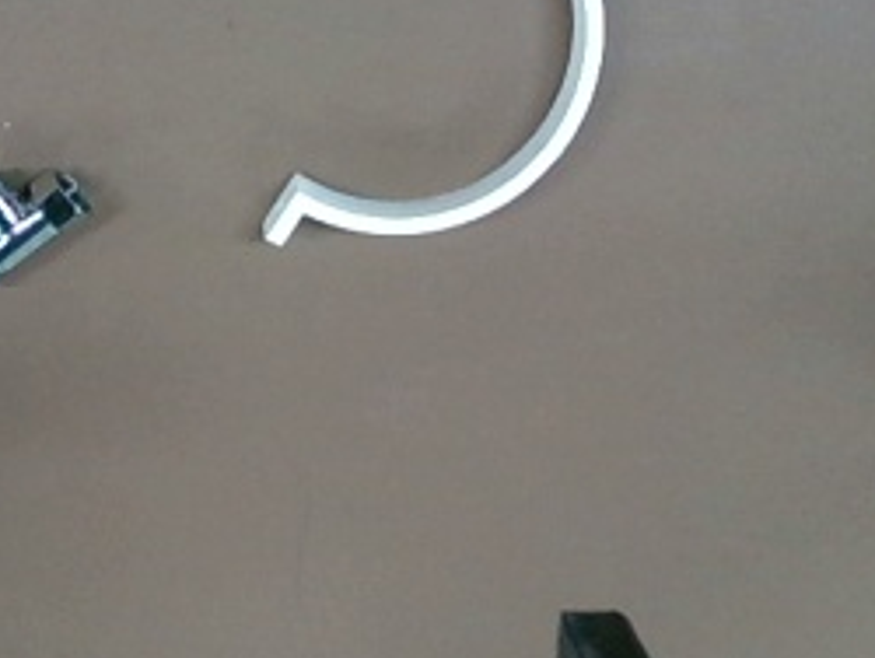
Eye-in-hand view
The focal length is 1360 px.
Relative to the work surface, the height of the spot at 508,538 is zero centimetres.
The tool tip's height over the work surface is forty centimetres.
